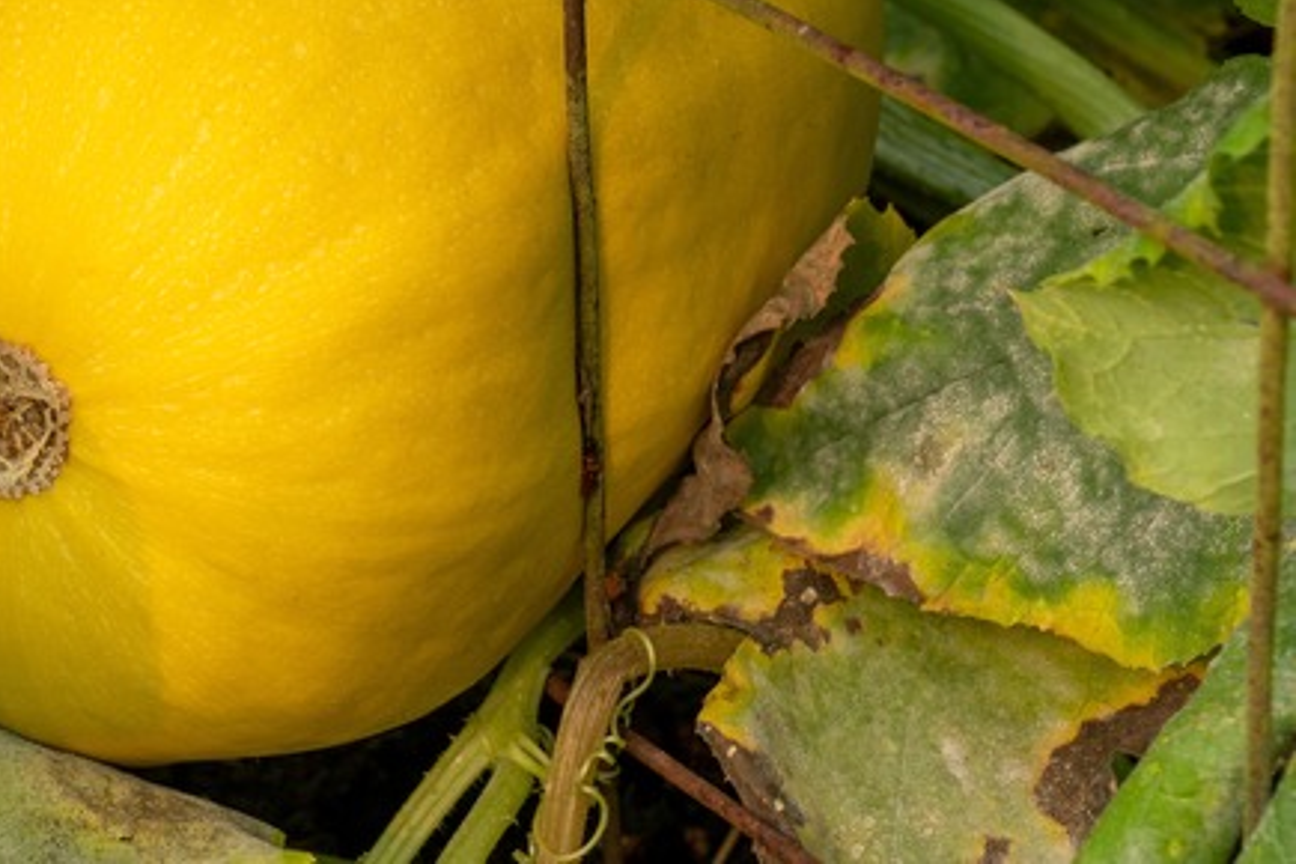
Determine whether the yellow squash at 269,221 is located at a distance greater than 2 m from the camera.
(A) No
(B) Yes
A
